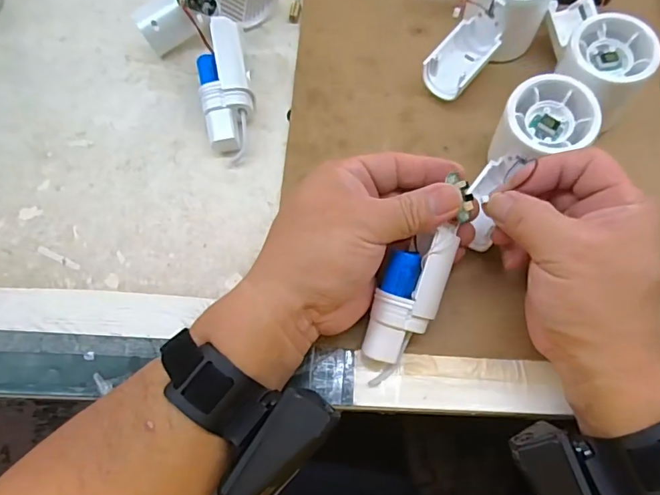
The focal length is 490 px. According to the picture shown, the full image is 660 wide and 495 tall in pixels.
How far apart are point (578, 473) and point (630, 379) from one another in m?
0.06

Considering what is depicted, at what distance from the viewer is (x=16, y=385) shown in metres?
0.32

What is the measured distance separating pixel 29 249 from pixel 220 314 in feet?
0.60

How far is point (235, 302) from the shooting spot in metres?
0.26

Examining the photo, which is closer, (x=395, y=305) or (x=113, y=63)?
(x=395, y=305)

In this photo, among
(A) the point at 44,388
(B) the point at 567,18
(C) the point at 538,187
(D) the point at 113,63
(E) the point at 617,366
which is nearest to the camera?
(E) the point at 617,366

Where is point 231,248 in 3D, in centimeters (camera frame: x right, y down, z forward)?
(-6.9, 0.2, 35.0)

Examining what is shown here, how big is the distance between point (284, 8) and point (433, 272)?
0.897ft

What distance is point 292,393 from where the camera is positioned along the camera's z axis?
254 millimetres

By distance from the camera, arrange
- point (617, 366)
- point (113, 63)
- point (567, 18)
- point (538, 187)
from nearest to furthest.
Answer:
point (617, 366), point (538, 187), point (567, 18), point (113, 63)

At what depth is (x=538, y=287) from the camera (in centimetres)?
25.3

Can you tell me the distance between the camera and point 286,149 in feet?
1.25

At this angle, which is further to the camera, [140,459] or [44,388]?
[44,388]

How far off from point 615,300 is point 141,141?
0.34 metres

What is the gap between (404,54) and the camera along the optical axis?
1.329 feet

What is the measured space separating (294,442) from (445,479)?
0.34m

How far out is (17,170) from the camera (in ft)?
1.26

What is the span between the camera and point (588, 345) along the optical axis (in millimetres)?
239

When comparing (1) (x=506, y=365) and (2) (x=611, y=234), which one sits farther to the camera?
(1) (x=506, y=365)

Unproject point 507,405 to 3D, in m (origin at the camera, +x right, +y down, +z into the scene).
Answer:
(0.113, 0.101, 0.294)

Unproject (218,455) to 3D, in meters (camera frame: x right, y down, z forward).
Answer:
(-0.061, 0.114, 0.256)

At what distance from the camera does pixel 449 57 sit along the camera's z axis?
382mm

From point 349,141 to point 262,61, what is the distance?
0.331 feet
